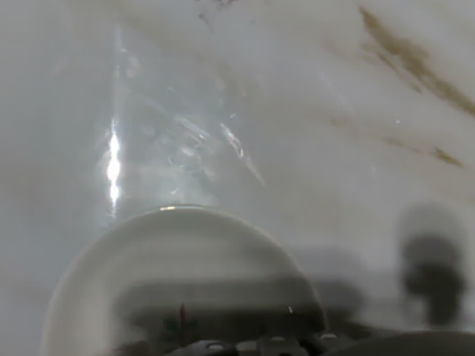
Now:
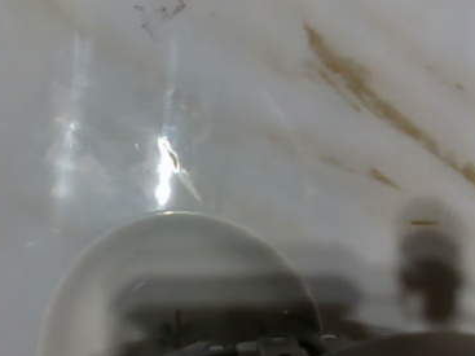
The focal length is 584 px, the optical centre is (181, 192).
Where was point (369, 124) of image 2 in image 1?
[428, 105]
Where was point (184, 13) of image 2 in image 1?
[239, 1]
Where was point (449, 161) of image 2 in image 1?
out of view
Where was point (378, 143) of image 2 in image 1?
[438, 122]
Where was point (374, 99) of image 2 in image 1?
[432, 79]
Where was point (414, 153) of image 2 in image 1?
[474, 131]
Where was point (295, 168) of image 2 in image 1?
[356, 151]
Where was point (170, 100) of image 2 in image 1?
[228, 88]
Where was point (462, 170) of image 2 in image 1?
out of view
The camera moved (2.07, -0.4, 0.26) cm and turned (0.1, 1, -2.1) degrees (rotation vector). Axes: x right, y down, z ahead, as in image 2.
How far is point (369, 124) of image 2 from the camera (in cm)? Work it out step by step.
Match in image 1: (428, 105)
Lens distortion: small
With the camera's turn undone = (428, 105) rotated by (-0.1, -1, 2.1) degrees = (419, 116)
Parallax in x = 419 - 369 = 50 px
Pixels from centre = 419 - 181 = 238 px
Depth = (focal length * move right - pixels from centre * move ahead) / parallax = (584 * 2.07 - 238 * 0.26) / 50 = (1208.88 - 61.88) / 50 = 1147 / 50 = 22.9 cm
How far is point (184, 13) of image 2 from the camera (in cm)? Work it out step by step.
Match in image 1: (239, 1)
Lens distortion: small
With the camera's turn undone = (239, 1) rotated by (-0.1, -1, 2.1) degrees = (236, 5)
Parallax in x = 236 - 184 = 52 px
Pixels from centre = 236 - 181 = 55 px
Depth = (focal length * move right - pixels from centre * move ahead) / parallax = (584 * 2.07 - 55 * 0.26) / 52 = (1208.88 - 14.3) / 52 = 1194.58 / 52 = 23.0 cm
